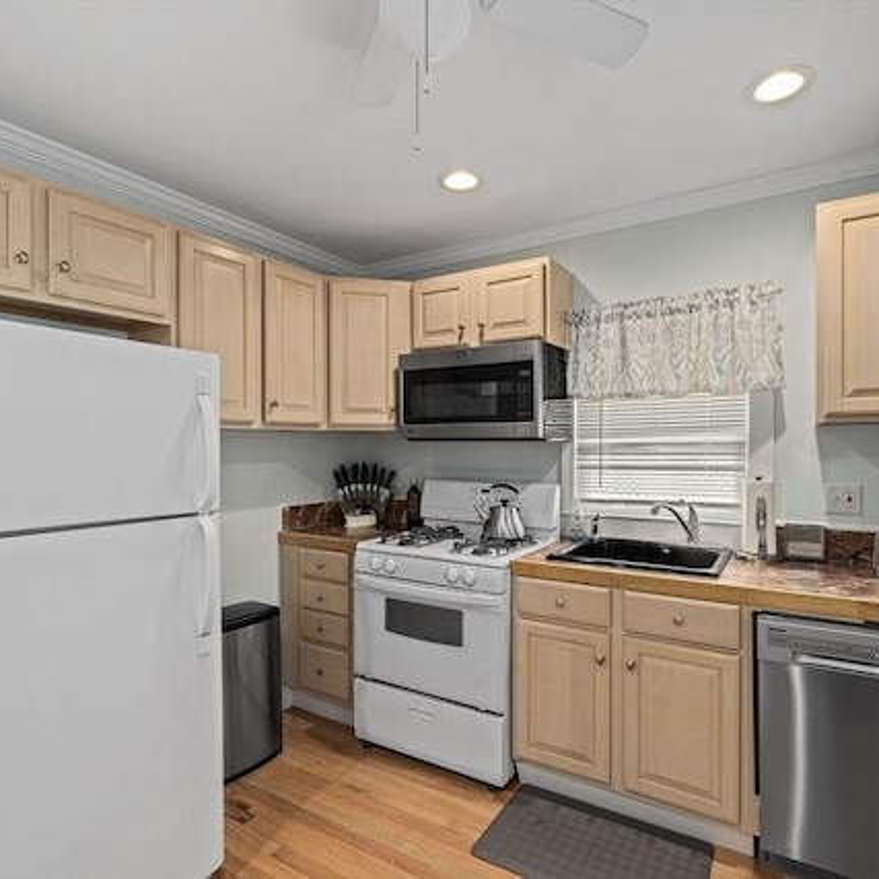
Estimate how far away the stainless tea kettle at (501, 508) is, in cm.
274.5
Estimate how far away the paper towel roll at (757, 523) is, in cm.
232.0
